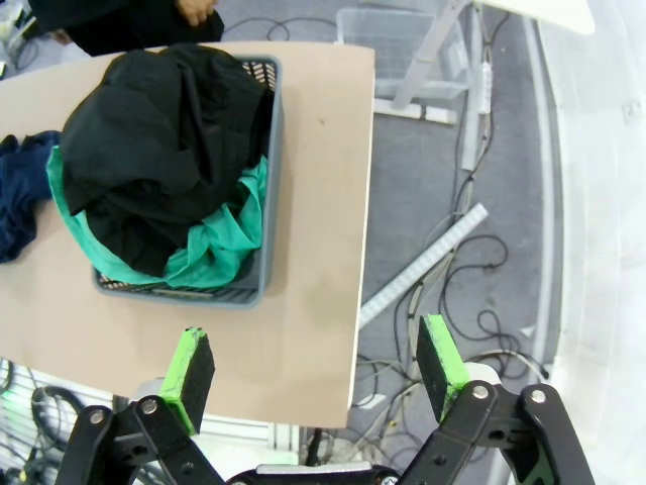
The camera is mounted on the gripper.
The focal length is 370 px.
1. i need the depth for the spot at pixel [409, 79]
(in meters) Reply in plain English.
Estimated at 1.14 metres.
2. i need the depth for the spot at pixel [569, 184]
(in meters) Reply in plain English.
Estimated at 1.32 metres.
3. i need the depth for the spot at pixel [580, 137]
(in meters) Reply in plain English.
Estimated at 1.21 metres.
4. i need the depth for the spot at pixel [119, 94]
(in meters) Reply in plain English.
Estimated at 0.30 metres.
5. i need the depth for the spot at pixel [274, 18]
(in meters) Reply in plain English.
Estimated at 1.45 metres.
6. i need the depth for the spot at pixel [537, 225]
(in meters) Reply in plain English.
Estimated at 1.44 metres.
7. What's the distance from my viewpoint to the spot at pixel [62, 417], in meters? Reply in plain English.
About 0.64 metres.
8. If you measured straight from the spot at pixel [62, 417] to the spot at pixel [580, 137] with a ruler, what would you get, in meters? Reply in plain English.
It comes to 1.98 metres.
